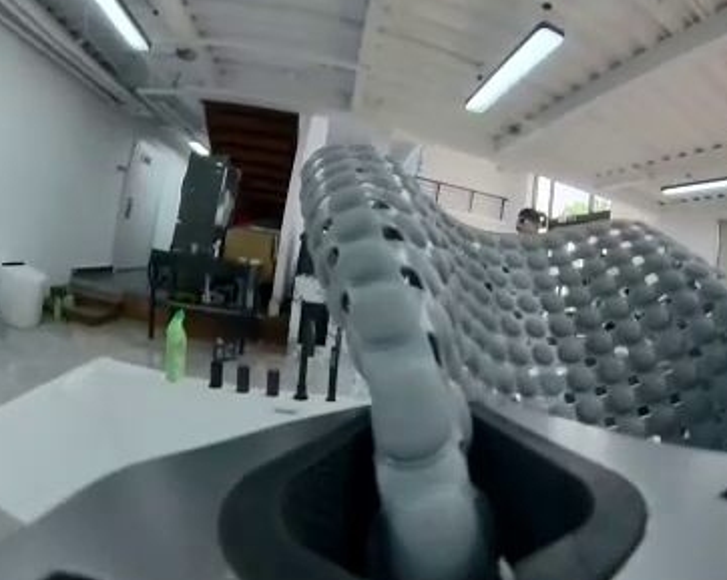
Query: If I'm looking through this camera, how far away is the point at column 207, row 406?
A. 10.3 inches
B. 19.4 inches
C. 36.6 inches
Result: C.
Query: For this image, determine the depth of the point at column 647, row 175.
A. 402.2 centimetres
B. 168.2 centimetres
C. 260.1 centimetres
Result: C.
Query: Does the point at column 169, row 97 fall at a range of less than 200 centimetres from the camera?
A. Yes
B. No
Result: B.
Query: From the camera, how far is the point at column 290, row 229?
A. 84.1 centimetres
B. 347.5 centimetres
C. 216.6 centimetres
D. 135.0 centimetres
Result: B.
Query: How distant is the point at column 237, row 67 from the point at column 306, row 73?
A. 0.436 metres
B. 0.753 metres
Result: B.
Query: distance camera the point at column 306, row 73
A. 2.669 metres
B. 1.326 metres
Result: A.
